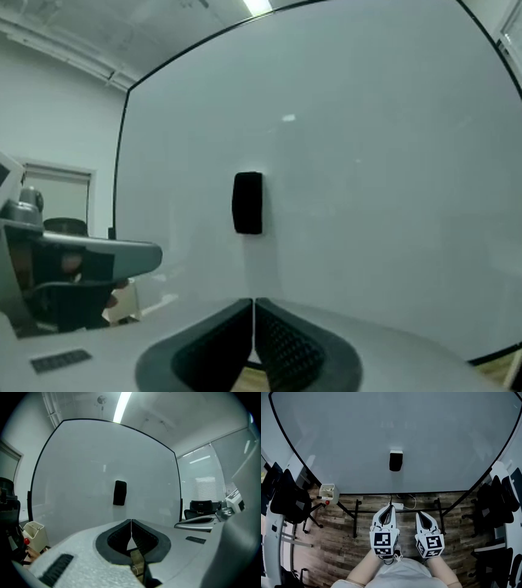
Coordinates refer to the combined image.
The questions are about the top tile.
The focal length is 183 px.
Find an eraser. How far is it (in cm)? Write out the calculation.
Pixel: (246, 201)
Endpoints: (247, 173), (247, 234)
Apparent size = 234 - 173 = 61 px
Real size ≈ 11.1 cm
Depth = focal length × real size / apparent size = 183 × 11.1 / 61 = 33.3 cm
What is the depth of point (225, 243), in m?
0.366
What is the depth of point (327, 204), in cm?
29.2
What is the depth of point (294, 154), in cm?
32.1
